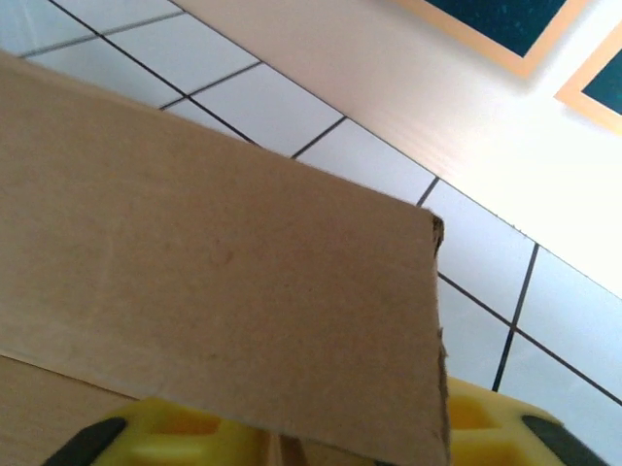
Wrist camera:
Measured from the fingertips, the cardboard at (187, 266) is 51 millimeters away.
